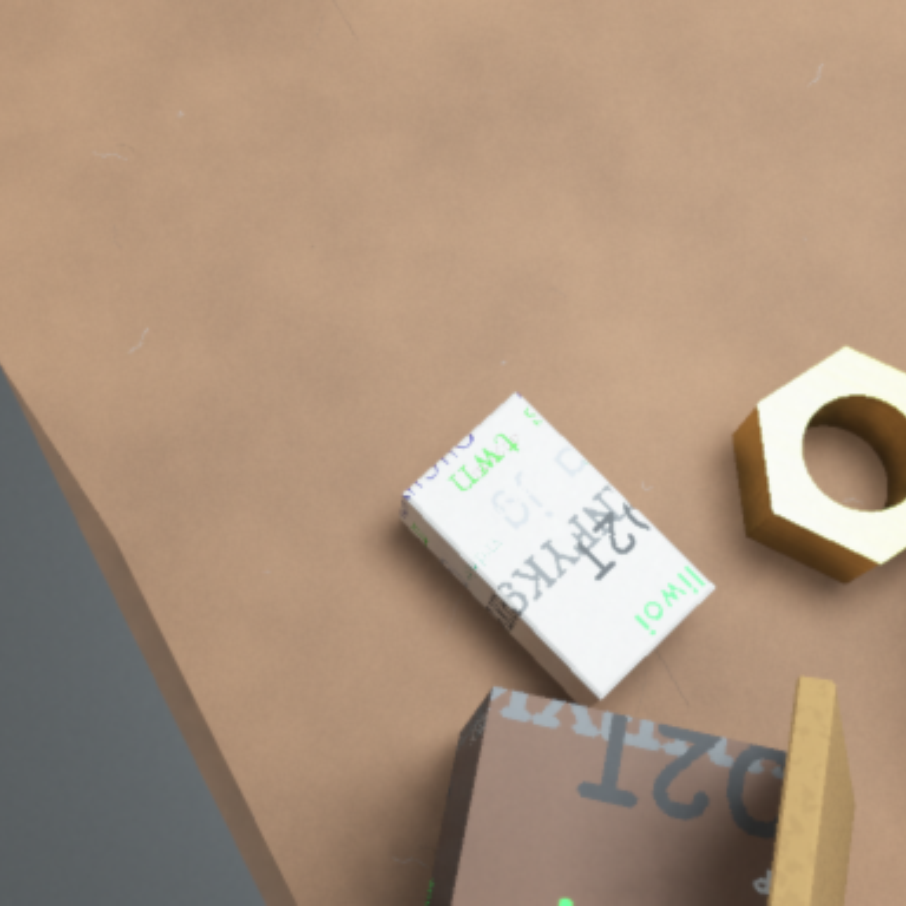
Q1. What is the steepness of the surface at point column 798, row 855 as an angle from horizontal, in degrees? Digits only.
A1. 19

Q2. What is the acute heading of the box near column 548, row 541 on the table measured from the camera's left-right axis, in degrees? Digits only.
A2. 46

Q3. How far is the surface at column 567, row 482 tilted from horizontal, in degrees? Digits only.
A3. 0

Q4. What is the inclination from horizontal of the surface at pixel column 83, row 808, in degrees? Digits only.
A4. 0

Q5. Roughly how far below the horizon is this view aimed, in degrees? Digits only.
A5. 72

